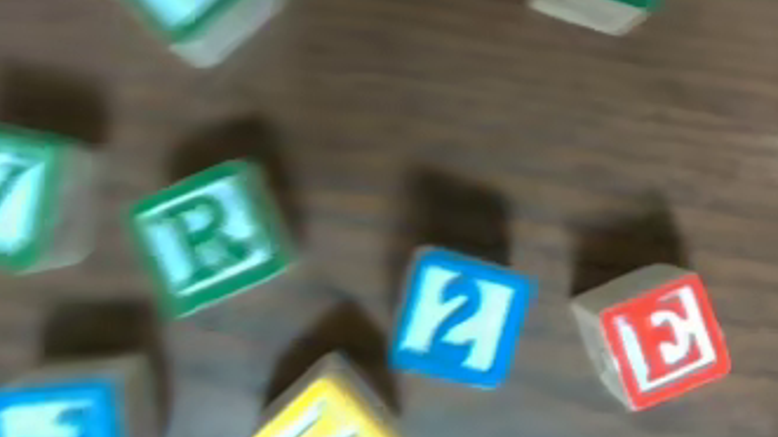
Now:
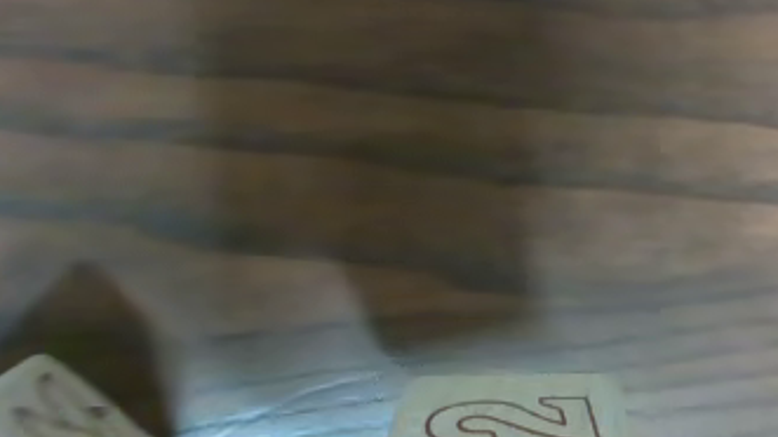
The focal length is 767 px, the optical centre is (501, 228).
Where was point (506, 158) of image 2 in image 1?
out of view
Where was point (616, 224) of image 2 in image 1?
out of view
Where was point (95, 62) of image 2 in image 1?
out of view
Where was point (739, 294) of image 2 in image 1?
out of view
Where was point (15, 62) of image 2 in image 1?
out of view
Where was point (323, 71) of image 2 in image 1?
out of view
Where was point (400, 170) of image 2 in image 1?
out of view
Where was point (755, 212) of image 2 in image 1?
out of view
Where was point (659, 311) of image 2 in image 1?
out of view
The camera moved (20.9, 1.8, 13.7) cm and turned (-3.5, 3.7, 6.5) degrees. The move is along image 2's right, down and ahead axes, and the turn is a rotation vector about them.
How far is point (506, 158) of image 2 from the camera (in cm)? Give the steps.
Same point in image 1: out of view, so can't triangulate
Depth ≈ 13.9 cm
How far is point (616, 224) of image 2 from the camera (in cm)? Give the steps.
Same point in image 1: out of view, so can't triangulate
Depth ≈ 14.4 cm
